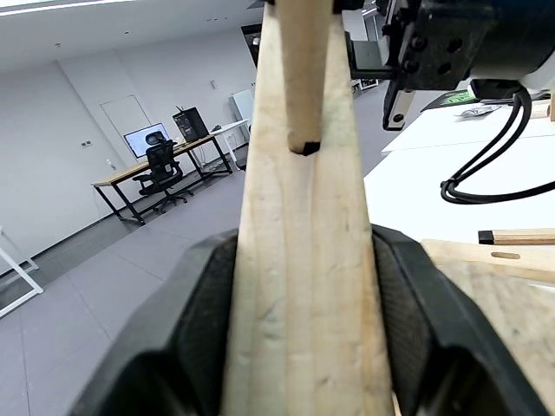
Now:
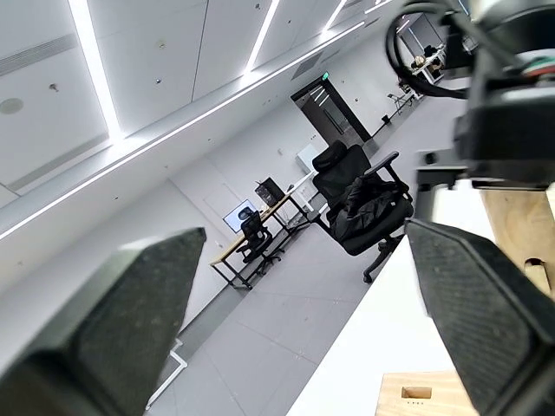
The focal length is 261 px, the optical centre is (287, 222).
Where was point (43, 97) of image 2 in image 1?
out of view
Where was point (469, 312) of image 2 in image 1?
on the gripper
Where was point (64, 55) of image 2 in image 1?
out of view
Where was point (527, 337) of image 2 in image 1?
on the gripper
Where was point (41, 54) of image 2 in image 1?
out of view
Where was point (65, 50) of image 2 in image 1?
out of view
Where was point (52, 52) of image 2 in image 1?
out of view
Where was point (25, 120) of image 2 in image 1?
out of view
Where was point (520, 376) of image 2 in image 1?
on the gripper
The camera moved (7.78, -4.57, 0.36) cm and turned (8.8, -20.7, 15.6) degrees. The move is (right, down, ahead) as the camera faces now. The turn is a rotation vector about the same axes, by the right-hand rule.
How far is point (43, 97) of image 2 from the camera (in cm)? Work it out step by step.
Match in image 1: out of view, so can't triangulate
Depth ≈ 194.6 cm
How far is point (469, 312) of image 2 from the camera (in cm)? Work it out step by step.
Match in image 1: it moves with the camera, so can't triangulate
Depth ≈ 6.2 cm
